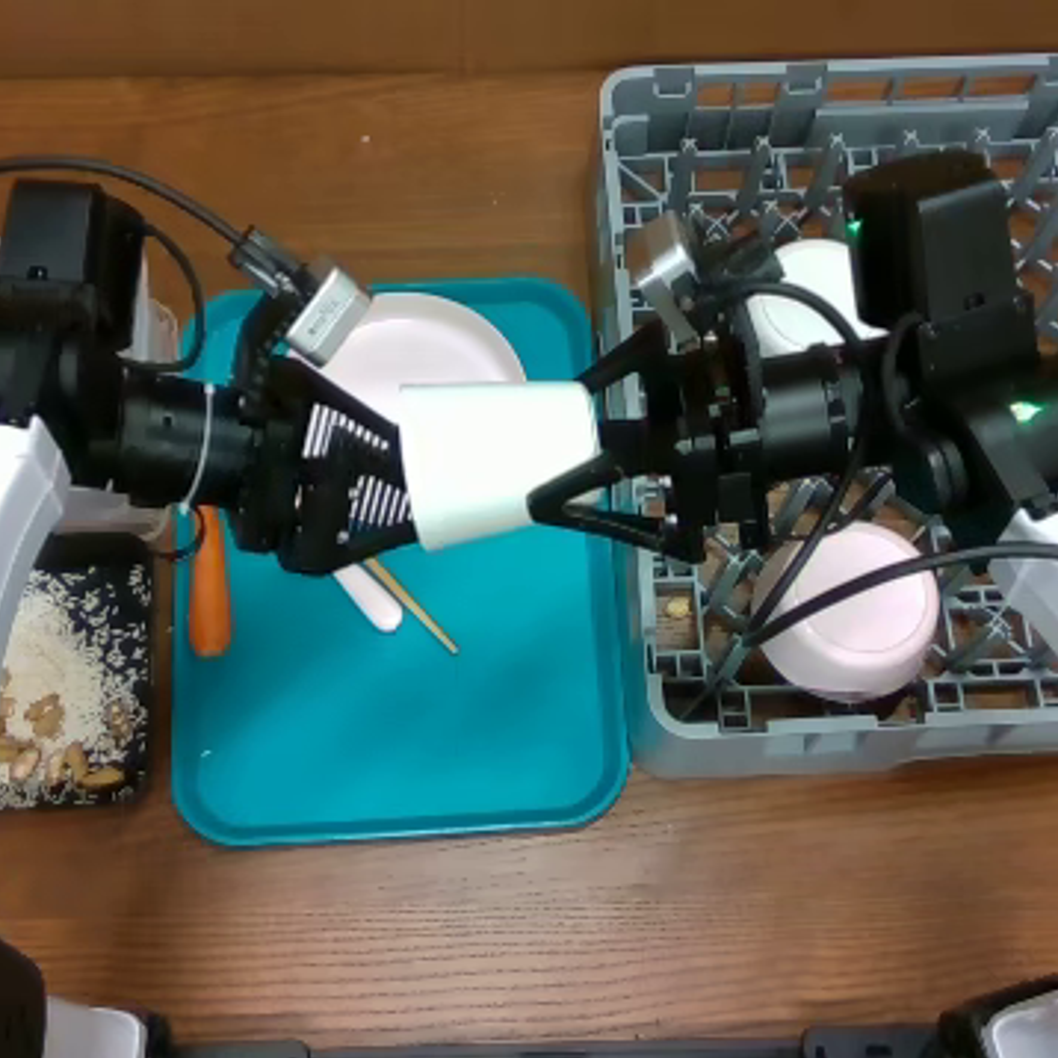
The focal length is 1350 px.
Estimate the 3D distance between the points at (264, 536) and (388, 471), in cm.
6.2
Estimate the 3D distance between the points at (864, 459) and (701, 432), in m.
0.087
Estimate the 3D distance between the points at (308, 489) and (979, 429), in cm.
27.1
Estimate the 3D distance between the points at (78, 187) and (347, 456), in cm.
16.3
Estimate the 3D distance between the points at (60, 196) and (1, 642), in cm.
20.6
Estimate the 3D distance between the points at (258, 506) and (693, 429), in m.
0.191
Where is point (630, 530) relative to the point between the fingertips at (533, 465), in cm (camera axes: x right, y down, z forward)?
4.2, 3.0, -2.6
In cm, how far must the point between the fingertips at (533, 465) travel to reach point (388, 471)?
6.8
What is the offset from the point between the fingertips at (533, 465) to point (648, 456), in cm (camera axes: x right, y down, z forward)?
4.6, -0.1, -5.6
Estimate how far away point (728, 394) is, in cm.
57.2
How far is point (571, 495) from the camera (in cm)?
58.6
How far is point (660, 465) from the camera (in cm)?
56.0
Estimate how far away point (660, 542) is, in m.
0.592
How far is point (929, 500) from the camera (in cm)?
51.8
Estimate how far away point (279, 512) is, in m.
0.602
